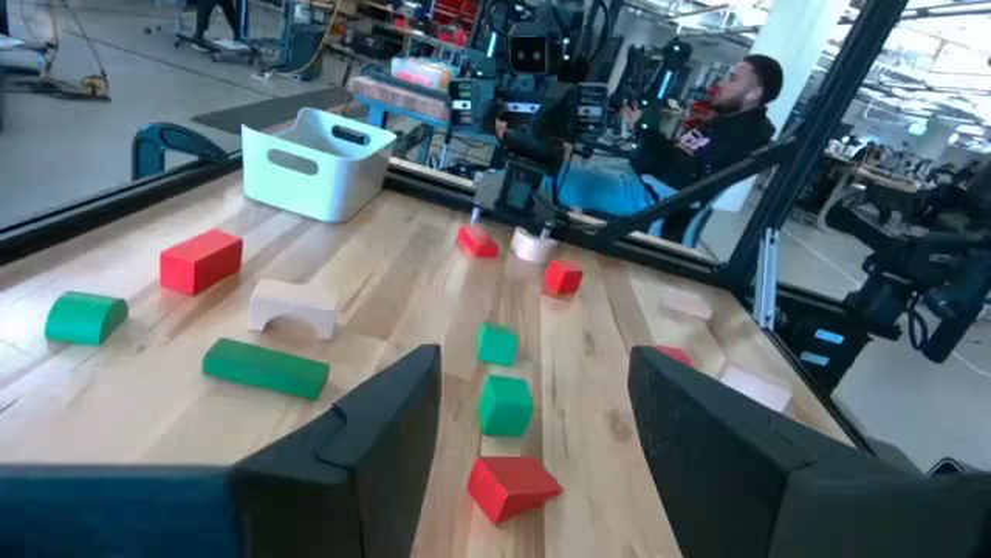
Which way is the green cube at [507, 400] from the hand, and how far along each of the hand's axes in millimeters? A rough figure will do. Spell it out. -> left five millimetres, down one hundred thirty-nine millimetres, forward two hundred three millimetres
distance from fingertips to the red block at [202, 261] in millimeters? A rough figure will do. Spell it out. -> three hundred seventy-four millimetres
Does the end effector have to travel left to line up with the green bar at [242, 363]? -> yes
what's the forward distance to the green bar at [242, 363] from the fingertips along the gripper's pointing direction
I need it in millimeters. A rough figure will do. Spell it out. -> one hundred ninety millimetres
